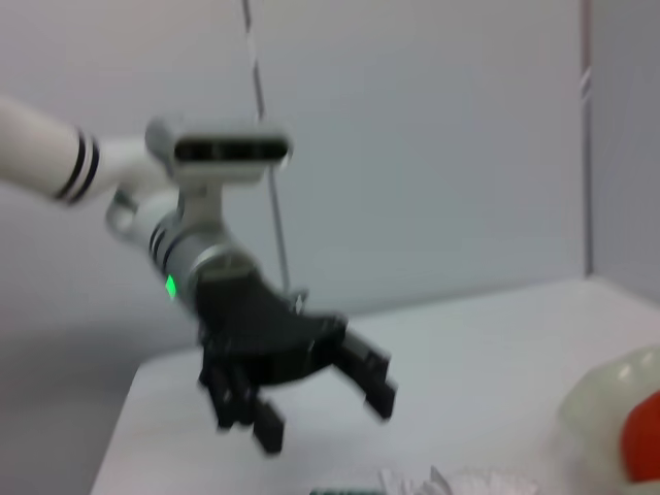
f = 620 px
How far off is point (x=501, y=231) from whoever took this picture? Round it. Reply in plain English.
Estimated at 83 cm.
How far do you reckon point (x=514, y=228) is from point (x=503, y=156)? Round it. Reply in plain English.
I'd say 10 cm.
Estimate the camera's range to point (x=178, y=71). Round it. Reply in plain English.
Approximately 73 cm.
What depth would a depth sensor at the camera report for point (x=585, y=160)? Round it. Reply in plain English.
I'd say 81 cm.
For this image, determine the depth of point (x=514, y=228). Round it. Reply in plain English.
Its depth is about 83 cm.
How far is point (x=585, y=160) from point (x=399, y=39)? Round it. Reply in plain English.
It comes to 28 cm.
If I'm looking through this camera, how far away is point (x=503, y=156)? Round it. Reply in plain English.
It's 81 cm away.
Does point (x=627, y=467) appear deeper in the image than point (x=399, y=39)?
No.
